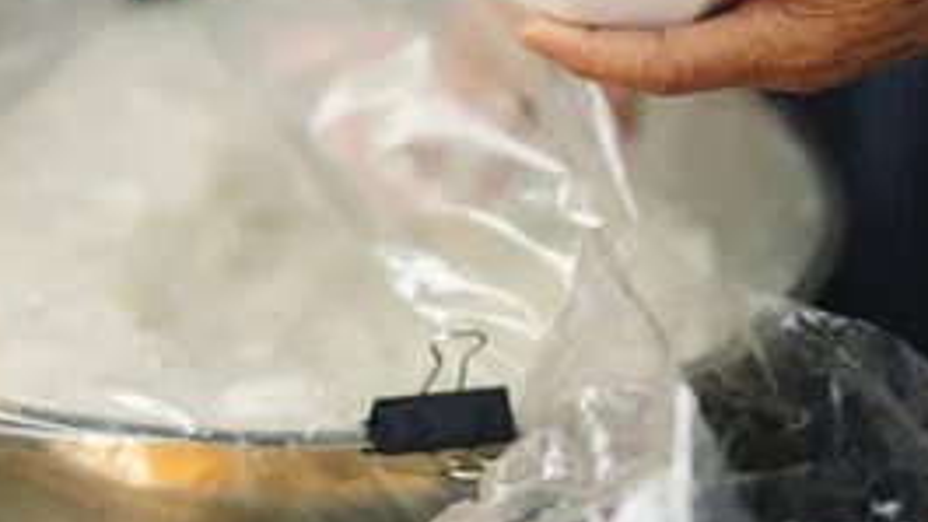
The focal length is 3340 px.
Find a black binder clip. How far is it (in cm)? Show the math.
Pixel: (442, 411)
Edges: (369, 439), (502, 390)
Size in the image = sqrt((502 - 369)**2 + (439 - 390)**2) = 142 px
Real size ~ 4.2 cm
Depth = focal length * real size / size in the image = 3340 * 4.2 / 142 = 98.8 cm
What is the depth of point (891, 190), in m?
1.322
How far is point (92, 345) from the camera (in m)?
1.108
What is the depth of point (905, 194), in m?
1.317
